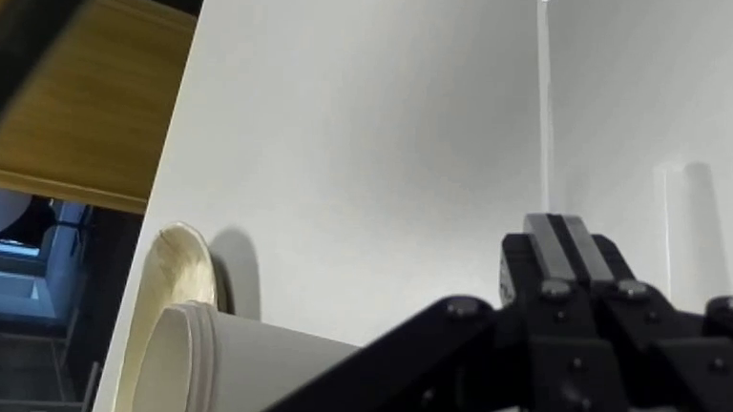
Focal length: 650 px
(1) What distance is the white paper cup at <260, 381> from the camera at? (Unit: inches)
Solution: Approximately 10.6 in.
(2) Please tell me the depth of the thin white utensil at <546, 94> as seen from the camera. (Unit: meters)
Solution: Approximately 0.262 m.
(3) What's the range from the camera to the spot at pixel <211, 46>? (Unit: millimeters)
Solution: Approximately 765 mm.
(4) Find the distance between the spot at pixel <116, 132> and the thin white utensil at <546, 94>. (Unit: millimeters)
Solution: Approximately 3421 mm.
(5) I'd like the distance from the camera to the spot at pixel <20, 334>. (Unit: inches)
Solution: Approximately 174.4 in.
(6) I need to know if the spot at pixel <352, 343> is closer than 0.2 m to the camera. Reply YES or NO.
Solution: NO.
